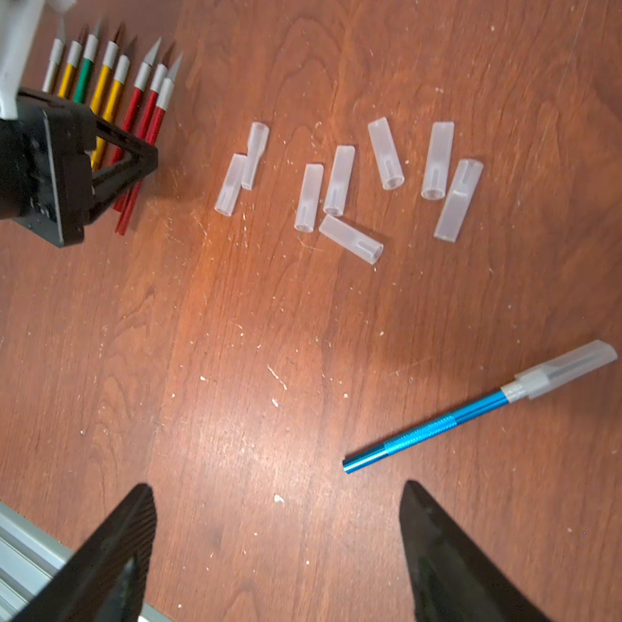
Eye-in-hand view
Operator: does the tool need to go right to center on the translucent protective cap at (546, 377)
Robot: Yes.
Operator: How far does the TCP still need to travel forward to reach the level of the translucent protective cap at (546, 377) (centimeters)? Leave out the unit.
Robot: 7.8
